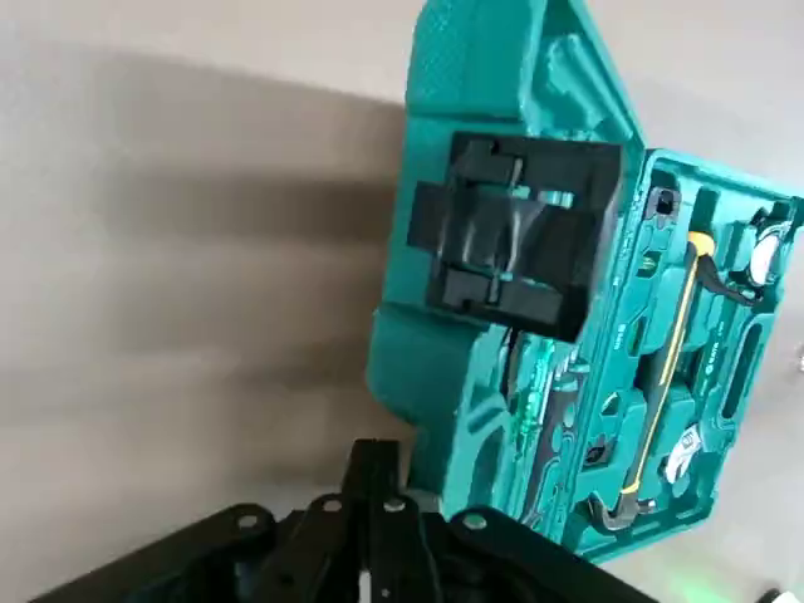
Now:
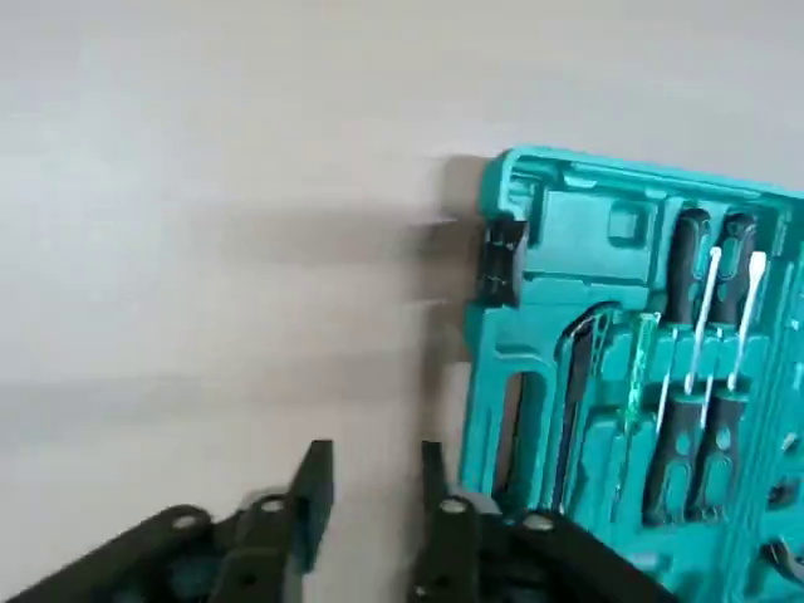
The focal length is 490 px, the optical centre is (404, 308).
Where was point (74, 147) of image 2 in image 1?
out of view
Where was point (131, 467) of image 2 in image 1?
out of view
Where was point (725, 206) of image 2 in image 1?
hidden
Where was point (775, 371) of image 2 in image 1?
[602, 329]
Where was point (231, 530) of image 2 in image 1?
on the gripper
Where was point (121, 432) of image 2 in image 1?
out of view
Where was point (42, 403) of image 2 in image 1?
out of view
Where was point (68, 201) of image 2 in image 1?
out of view
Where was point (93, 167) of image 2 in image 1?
out of view
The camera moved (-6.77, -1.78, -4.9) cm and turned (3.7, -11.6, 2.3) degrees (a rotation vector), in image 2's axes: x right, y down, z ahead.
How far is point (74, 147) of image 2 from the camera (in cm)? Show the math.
Same point in image 1: out of view, so can't triangulate
Estimated depth ≈ 22.8 cm
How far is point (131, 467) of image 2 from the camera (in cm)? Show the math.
Same point in image 1: out of view, so can't triangulate
Estimated depth ≈ 26.4 cm
